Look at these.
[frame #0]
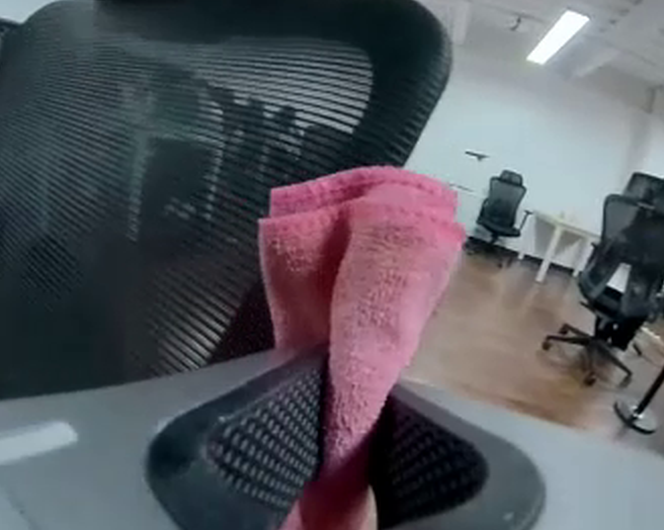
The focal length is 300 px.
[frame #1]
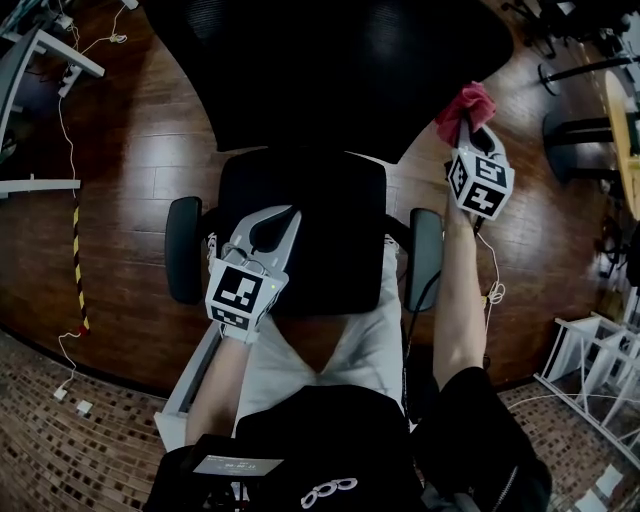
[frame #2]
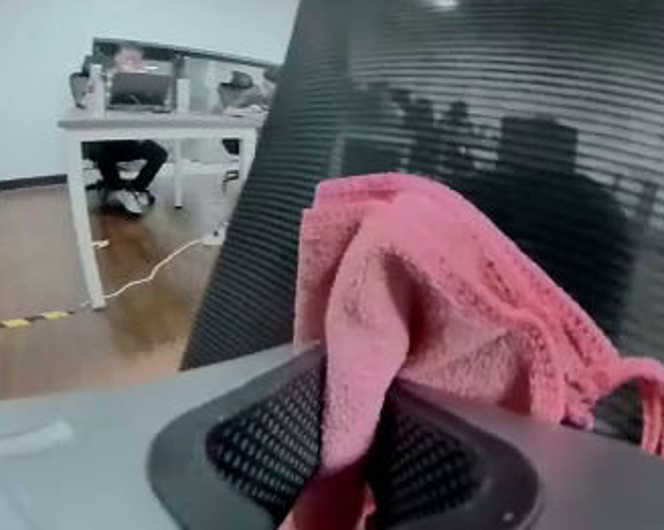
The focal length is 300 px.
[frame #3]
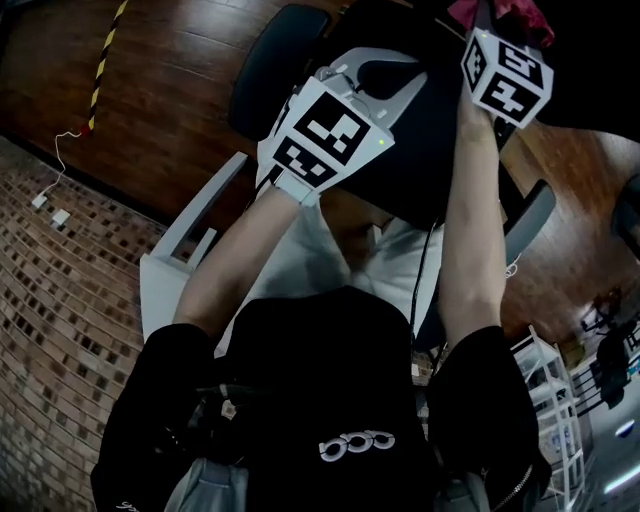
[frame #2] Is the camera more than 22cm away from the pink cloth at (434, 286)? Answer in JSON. {"result": false}
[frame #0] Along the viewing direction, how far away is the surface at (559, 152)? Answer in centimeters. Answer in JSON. {"result_cm": 308.1}
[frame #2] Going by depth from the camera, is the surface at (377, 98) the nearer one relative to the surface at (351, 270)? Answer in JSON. {"result": false}
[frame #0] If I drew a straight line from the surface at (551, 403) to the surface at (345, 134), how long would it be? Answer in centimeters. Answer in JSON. {"result_cm": 187.6}
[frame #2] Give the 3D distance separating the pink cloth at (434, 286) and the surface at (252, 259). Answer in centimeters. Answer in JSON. {"result_cm": 10.9}
